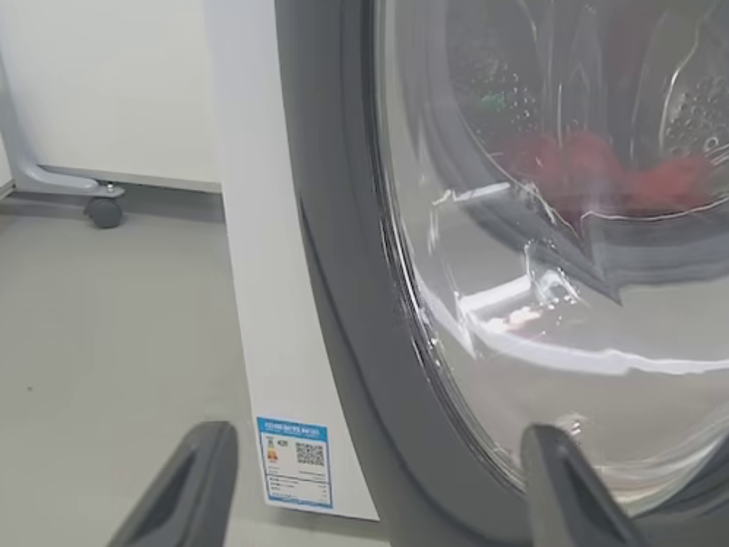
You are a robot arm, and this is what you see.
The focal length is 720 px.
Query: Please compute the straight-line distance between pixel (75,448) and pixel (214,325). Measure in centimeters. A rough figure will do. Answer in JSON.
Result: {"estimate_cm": 28}
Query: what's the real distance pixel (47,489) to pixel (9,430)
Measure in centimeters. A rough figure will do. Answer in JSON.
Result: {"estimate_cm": 12}
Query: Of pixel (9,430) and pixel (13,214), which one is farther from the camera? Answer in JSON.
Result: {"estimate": "pixel (13,214)"}
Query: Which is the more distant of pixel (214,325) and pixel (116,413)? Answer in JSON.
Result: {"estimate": "pixel (214,325)"}
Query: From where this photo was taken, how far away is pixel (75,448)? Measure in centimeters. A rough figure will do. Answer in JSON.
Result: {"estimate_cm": 78}
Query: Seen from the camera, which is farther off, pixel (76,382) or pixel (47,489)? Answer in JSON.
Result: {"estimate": "pixel (76,382)"}
